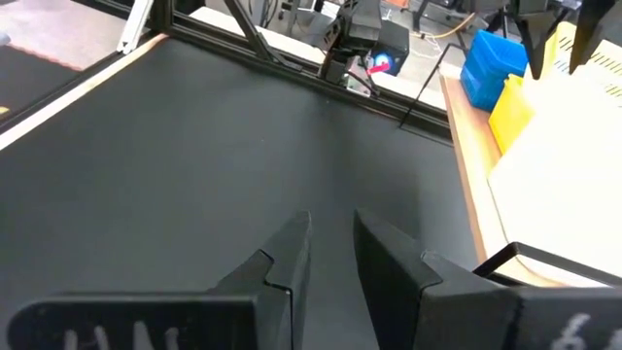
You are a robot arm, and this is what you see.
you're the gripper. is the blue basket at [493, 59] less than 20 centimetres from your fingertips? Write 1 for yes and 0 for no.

0

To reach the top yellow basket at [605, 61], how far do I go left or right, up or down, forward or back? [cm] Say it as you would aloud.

Right: twenty-six centimetres / up: five centimetres / forward: twenty-one centimetres.

